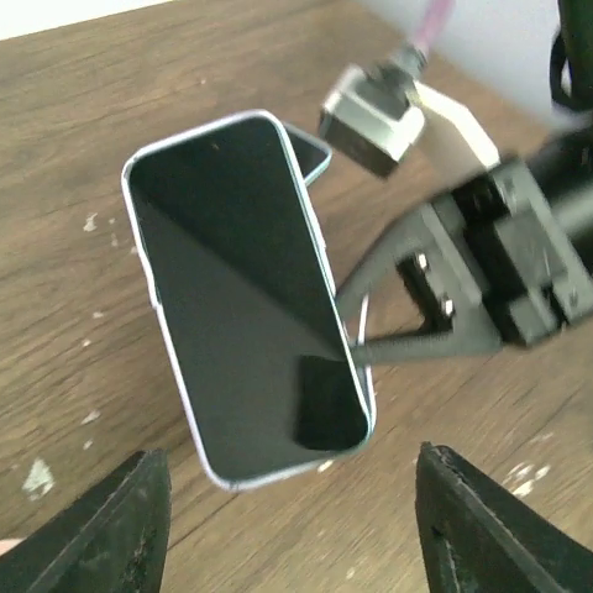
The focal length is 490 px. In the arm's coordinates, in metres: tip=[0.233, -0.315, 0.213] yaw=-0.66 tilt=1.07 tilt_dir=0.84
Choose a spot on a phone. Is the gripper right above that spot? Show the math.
Phone: pixel (276, 395)
Spot straight below the gripper: (247, 589)
Offset right in the picture ~ 0.004 m
Offset up in the picture ~ 0.058 m
Picture right, in the arm's axes = (cos(yaw), sin(yaw)) = (cos(-0.66), sin(-0.66)) = (0.790, -0.613)
Picture up, in the arm's axes = (-sin(yaw), cos(yaw)) = (0.613, 0.790)
Move = offset right * picture right + offset up * picture up = 0.004 * (0.790, -0.613) + 0.058 * (0.613, 0.790) = (0.039, 0.043) m
Target = tip + move = (0.233, -0.315) + (0.039, 0.043) = (0.272, -0.272) m
Length of the move = sqrt(0.039**2 + 0.043**2) = 0.058 m
Lined up (within 0.02 m)? 0.058 >= 0.02, so no
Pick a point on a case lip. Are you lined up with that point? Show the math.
Case lip: pixel (248, 484)
Spot straight below the gripper: (247, 589)
Offset right in the picture ~ -0.004 m
Offset up in the picture ~ 0.028 m
Picture right, in the arm's axes = (cos(yaw), sin(yaw)) = (cos(-0.66), sin(-0.66)) = (0.790, -0.613)
Picture up, in the arm's axes = (-sin(yaw), cos(yaw)) = (0.613, 0.790)
Move = offset right * picture right + offset up * picture up = -0.004 * (0.790, -0.613) + 0.028 * (0.613, 0.790) = (0.014, 0.025) m
Target = tip + move = (0.233, -0.315) + (0.014, 0.025) = (0.247, -0.290) m
Length of the move = sqrt(0.014**2 + 0.025**2) = 0.029 m
Lined up (within 0.02 m)? 0.029 >= 0.02, so no
